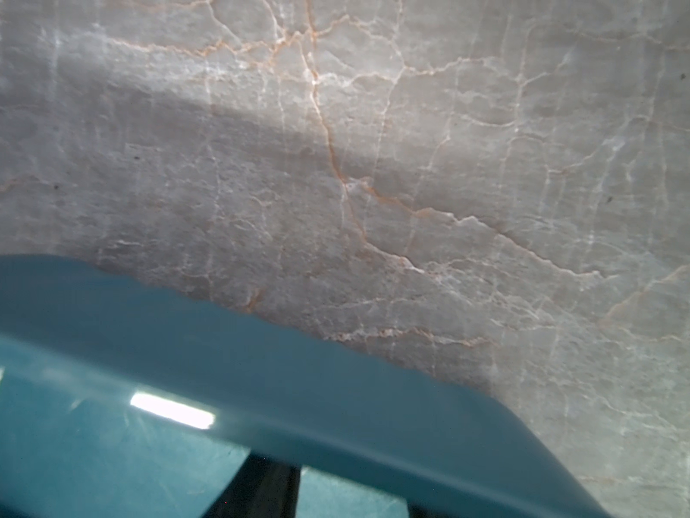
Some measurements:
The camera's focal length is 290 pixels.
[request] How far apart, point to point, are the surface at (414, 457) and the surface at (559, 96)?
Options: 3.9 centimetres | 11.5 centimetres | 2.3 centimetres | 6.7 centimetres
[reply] 11.5 centimetres
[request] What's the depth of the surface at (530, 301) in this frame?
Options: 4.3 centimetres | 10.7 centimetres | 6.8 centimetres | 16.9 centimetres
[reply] 10.7 centimetres
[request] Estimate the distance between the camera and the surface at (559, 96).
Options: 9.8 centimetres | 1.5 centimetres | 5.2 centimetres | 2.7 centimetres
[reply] 9.8 centimetres
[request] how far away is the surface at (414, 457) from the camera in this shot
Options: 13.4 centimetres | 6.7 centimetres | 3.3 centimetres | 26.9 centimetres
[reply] 6.7 centimetres
